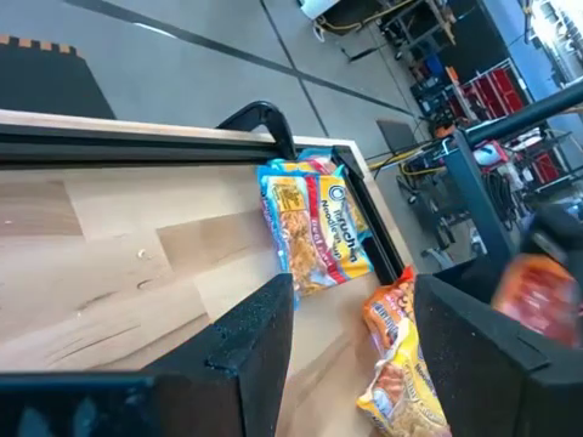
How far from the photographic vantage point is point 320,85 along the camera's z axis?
3.230m

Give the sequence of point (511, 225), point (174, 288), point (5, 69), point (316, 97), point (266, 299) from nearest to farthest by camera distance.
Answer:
point (266, 299) → point (174, 288) → point (511, 225) → point (5, 69) → point (316, 97)

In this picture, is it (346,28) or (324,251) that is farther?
(346,28)

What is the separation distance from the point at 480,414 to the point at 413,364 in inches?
15.66

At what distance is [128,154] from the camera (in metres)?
0.310

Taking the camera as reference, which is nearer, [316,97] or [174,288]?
[174,288]

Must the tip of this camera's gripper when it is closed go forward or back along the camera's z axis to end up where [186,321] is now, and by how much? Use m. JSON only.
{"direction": "forward", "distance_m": 0.188}

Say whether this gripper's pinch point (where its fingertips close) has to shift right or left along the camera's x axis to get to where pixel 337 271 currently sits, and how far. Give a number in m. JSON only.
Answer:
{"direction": "right", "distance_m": 0.031}

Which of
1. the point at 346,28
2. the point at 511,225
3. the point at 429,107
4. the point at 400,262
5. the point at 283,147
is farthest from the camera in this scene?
the point at 429,107

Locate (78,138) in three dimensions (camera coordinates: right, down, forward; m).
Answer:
(-0.147, -0.055, 0.281)

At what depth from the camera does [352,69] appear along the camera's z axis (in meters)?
4.113

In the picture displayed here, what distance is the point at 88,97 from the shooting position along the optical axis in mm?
1422

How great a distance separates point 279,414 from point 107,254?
18.7 centimetres

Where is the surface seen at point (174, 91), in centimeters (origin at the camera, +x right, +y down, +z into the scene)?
(-51.9, -56.5, 179.4)

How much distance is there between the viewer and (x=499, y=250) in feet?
2.816

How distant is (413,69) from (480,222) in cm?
488.2

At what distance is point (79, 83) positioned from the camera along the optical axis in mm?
1423

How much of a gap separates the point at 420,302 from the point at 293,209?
31.0 cm

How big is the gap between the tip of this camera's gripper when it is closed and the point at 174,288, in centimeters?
22.2

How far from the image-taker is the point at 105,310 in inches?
10.02

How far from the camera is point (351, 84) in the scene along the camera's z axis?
3876 mm

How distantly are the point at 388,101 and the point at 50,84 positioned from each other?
13.118 ft

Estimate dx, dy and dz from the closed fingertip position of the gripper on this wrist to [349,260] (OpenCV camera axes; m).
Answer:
(0.046, 0.026, 0.325)

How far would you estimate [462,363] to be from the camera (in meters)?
0.075

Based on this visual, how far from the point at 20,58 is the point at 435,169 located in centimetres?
322.0

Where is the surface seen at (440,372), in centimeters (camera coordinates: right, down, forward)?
(3.3, 3.4, 8.5)
